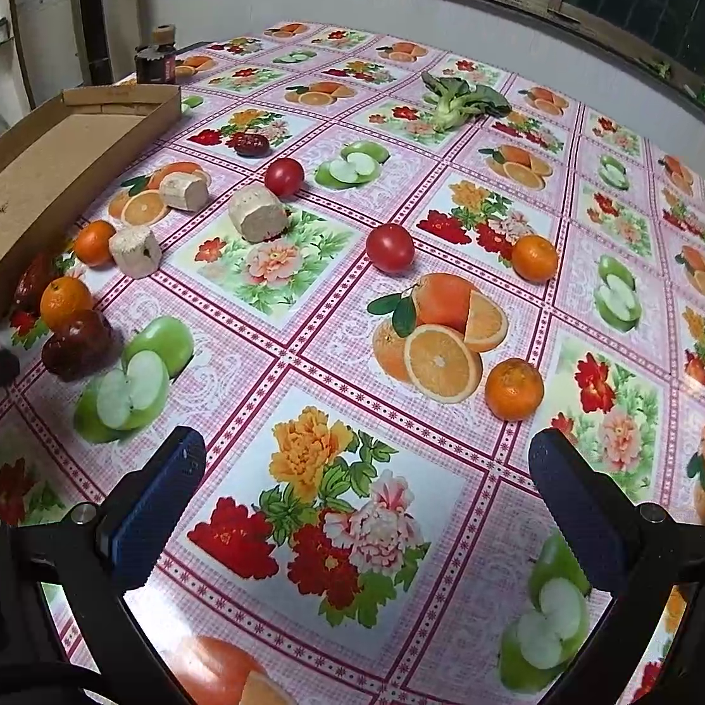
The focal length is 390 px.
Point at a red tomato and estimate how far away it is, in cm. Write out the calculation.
Position in the image: (388, 243)
Endpoints: (390, 223), (390, 273)
Span in the image = 273 − 223 = 50 px
True span ≈ 3.1 cm
Depth = focal length × true span / span in the image = 390 × 3.1 / 50 = 24.2 cm
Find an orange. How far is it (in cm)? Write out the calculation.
Position in the image: (441, 363)
Endpoints: (411, 334), (471, 393)
Span in the image = √((471 − 411)² + (393 − 334)²) = 84 px
True span ≈ 4.7 cm
Depth = focal length × true span / span in the image = 390 × 4.7 / 84 = 21.8 cm
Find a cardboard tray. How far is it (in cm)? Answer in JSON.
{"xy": [96, 131], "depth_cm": 33.6}
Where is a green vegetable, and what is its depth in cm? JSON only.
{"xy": [458, 103], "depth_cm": 36.8}
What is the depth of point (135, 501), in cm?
6.6
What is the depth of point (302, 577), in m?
0.138
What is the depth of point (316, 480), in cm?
16.8
